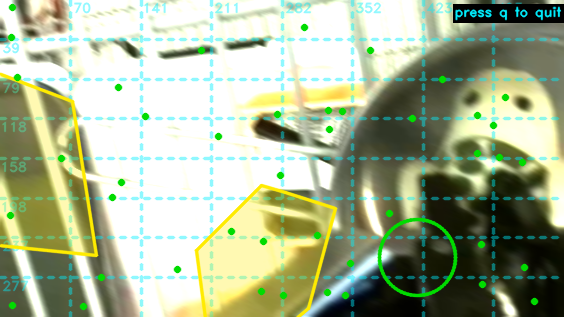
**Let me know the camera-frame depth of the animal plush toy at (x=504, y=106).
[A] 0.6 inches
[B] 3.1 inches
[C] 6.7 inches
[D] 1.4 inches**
[C] 6.7 inches

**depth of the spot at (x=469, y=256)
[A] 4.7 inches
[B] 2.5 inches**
[A] 4.7 inches

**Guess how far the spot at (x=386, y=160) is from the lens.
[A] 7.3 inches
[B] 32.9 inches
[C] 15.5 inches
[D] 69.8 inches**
[A] 7.3 inches

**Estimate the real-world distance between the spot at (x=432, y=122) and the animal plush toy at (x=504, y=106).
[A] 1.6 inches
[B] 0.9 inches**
[B] 0.9 inches

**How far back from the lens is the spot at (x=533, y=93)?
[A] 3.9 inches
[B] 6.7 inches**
[B] 6.7 inches

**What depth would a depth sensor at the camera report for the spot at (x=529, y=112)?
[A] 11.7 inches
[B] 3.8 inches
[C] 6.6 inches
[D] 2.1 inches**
[C] 6.6 inches

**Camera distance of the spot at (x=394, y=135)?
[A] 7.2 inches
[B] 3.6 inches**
[A] 7.2 inches

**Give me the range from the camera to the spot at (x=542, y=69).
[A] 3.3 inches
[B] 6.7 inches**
[B] 6.7 inches

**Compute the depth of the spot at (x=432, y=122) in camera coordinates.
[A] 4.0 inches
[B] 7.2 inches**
[B] 7.2 inches

